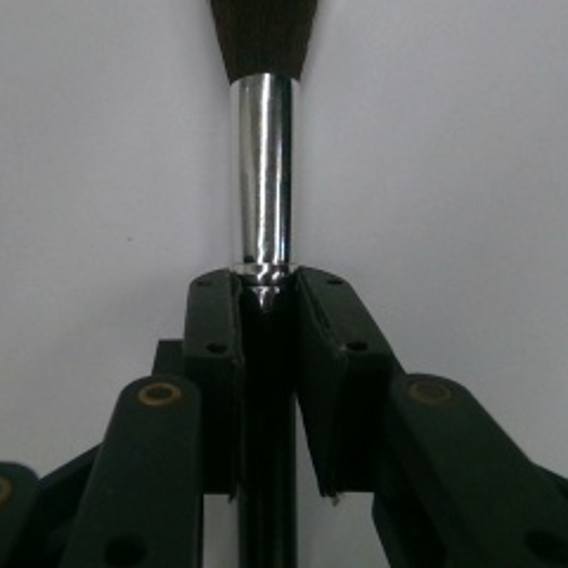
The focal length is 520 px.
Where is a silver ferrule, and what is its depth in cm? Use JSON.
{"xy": [263, 93], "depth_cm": 8.7}
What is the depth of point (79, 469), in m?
0.065
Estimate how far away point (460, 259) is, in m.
0.110
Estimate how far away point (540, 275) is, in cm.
11.0
